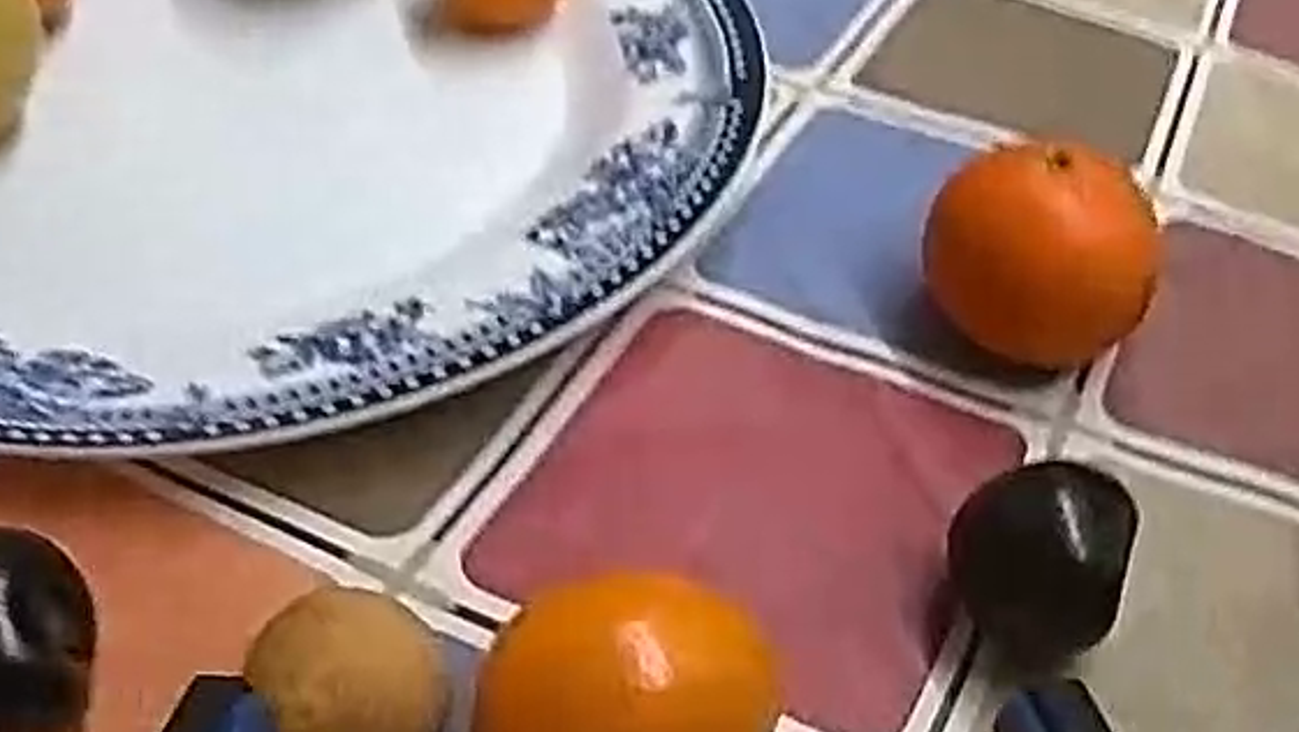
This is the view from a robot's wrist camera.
Operator: From the camera's view, does putting your hand on the right side of the dark fruit at x=1043, y=540 and pushing move the dark fruit at x=1043, y=540 toward the smooth orange at x=630, y=696?
Robot: yes
Operator: For an arm entering from the left edge of the camera's view, which of the smooth orange at x=630, y=696 or the dark fruit at x=1043, y=540 is first in line?
Robot: the smooth orange
